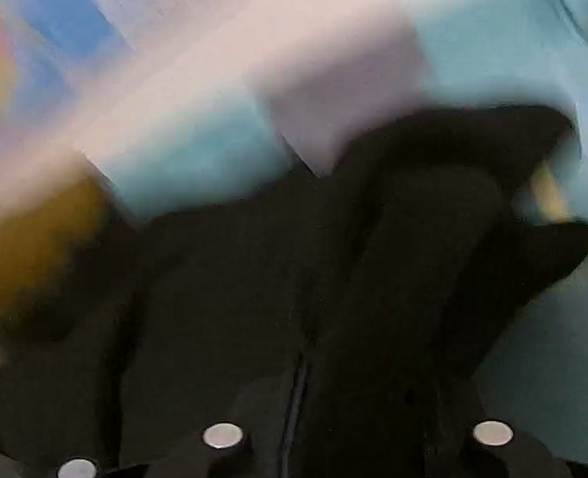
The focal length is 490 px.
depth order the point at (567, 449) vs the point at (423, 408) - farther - The point at (567, 449)
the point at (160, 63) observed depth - 47.2 centimetres
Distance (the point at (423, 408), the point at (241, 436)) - 3.4 centimetres
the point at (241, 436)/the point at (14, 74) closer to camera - The point at (241, 436)
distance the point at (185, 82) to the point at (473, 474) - 48.0 centimetres
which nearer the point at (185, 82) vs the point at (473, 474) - The point at (473, 474)
